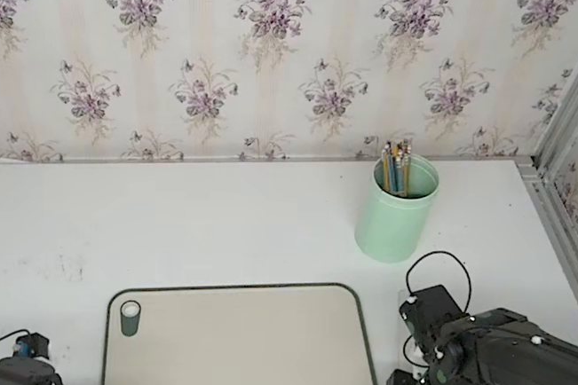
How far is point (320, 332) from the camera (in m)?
0.991
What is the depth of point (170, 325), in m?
0.994
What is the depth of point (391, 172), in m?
1.007
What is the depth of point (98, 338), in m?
0.986
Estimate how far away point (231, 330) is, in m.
0.991
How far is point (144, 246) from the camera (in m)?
1.106
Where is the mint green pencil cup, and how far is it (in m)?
(392, 221), 1.028 m
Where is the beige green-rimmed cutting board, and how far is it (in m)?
(230, 373), 0.945 m
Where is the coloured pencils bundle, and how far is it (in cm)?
(395, 158), 99.4 cm
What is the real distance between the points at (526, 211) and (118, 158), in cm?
76.5
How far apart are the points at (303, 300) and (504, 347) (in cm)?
43.5
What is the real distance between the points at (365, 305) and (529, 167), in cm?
50.2
